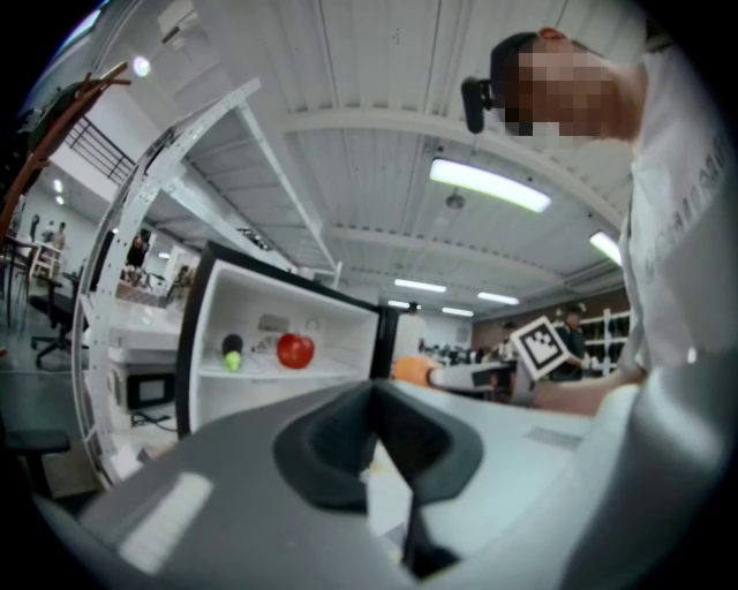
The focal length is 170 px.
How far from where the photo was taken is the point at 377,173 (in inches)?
68.72

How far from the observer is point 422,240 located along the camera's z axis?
289.0 centimetres

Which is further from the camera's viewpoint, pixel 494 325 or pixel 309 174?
pixel 494 325

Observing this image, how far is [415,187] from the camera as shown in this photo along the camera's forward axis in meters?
1.84

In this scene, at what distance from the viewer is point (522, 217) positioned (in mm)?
1781

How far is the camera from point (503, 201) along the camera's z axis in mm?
1662

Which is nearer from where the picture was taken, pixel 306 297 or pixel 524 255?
pixel 306 297

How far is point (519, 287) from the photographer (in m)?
3.77

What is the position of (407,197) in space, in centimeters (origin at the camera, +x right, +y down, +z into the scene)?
(46.4, -126.9, 204.3)

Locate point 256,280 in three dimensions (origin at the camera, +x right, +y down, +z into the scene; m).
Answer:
(-0.187, -0.025, 0.252)

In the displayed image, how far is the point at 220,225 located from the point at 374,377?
71.2 cm

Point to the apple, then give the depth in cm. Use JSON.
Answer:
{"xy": [295, 348], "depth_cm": 31.5}

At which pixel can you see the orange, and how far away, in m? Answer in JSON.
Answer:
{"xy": [413, 368], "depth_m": 0.249}

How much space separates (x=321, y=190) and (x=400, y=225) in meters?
1.31

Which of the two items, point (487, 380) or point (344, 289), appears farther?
point (344, 289)

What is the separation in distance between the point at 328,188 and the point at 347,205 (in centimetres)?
39.8

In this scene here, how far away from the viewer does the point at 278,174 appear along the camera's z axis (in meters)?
0.71

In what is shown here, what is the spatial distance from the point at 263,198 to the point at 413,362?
1226mm

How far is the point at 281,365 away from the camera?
1.062 ft
